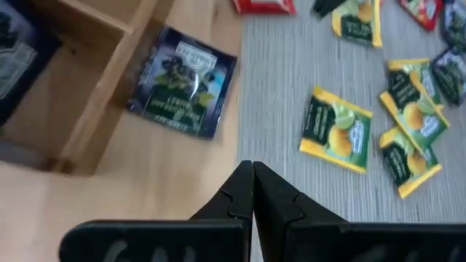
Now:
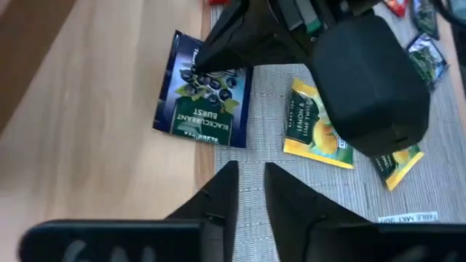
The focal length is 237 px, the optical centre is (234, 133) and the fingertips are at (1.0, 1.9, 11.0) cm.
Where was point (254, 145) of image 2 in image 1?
[273, 144]
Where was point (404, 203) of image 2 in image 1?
[416, 212]
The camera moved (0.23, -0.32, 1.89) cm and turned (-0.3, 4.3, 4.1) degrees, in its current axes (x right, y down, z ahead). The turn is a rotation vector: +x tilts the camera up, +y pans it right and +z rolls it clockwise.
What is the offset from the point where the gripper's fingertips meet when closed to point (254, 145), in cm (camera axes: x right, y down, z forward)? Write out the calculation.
Match in image 1: (273, 144)
Lens distortion: small
Corrected for the turn = (273, 144) rotated by (0.3, -4.3, -4.1) degrees = (256, 141)
Parallax in y = 141 - 145 = -4 px, too small to triangulate
Estimated depth ≈ 17.8 cm
Right of the camera = (x - centre x) × depth / focal length = (254 - 234) × 17.8 / 237 = 1.5 cm
Down from the camera = (y - centre y) × depth / focal length = (145 - 133) × 17.8 / 237 = 0.9 cm
Offset = (right, down, depth) - fingertips = (1.5, 0.9, 17.8) - (1.0, 1.9, 11.0) = (0.5, -1.0, 6.8) cm
If I closed now, would that point be between the fingertips? no
